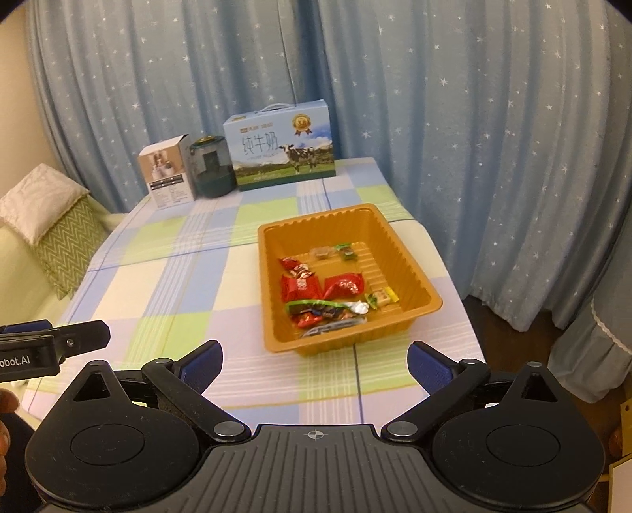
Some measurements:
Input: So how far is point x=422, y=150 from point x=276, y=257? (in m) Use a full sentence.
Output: Taking depth into account, point x=422, y=150 and point x=276, y=257 are 0.671 metres apart.
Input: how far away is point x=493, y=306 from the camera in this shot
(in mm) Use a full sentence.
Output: Looking through the camera, point x=493, y=306 is about 1226 millimetres away.
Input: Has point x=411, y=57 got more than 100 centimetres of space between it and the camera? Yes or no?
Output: no
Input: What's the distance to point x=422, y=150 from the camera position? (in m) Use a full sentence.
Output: From the viewpoint of this photo, point x=422, y=150 is 0.868 metres away.
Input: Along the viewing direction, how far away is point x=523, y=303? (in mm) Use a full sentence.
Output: From the viewpoint of this photo, point x=523, y=303 is 1063 millimetres away.
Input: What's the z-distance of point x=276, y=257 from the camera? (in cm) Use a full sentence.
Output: The estimated depth of point x=276, y=257 from the camera is 50.4 centimetres.
